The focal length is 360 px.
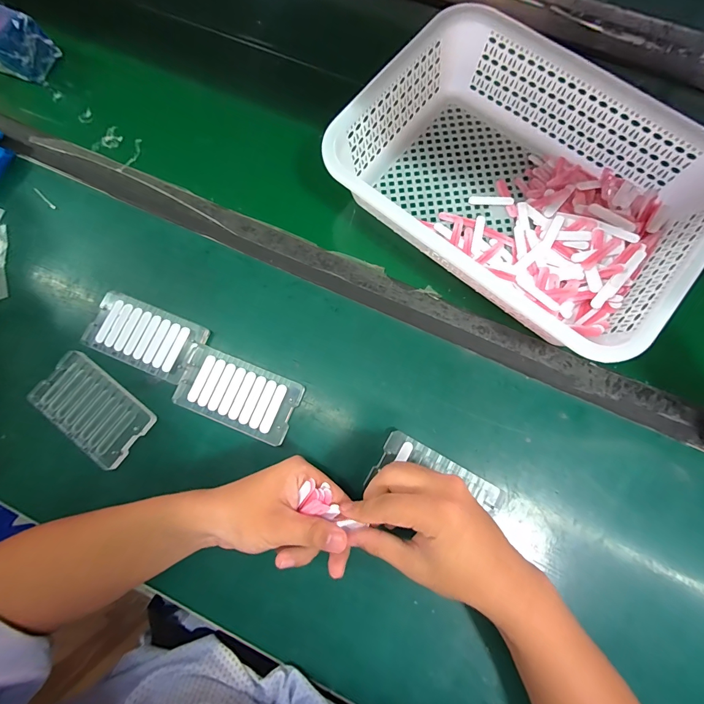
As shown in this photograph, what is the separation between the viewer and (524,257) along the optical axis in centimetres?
40.4

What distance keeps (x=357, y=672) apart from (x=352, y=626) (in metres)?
0.034

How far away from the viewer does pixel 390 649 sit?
332 millimetres

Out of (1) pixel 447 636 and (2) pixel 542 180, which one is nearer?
(1) pixel 447 636

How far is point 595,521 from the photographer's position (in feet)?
1.150

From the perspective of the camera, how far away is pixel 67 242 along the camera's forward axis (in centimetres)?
42.8

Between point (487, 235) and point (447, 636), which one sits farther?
point (487, 235)

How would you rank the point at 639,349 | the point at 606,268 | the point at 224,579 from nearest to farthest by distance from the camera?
the point at 639,349
the point at 224,579
the point at 606,268

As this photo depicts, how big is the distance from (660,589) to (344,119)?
0.549 meters

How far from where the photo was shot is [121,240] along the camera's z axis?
423mm

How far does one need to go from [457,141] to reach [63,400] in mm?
542

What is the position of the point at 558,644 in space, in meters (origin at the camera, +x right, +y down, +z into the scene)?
(0.147, 0.208, 0.256)

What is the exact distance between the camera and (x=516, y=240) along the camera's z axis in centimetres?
41.2

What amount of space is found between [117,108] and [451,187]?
1.441ft

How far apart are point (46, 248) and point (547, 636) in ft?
2.037

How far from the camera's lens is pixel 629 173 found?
407 millimetres

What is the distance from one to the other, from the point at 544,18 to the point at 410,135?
260 millimetres

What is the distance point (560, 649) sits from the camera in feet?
0.838

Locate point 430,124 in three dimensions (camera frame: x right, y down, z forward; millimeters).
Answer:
(99, -288, 455)

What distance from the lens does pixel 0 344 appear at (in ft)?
1.336

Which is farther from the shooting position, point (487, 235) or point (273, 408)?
point (487, 235)

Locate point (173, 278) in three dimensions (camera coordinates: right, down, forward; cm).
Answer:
(-20.8, -8.5, 41.9)

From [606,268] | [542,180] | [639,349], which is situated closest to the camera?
[639,349]
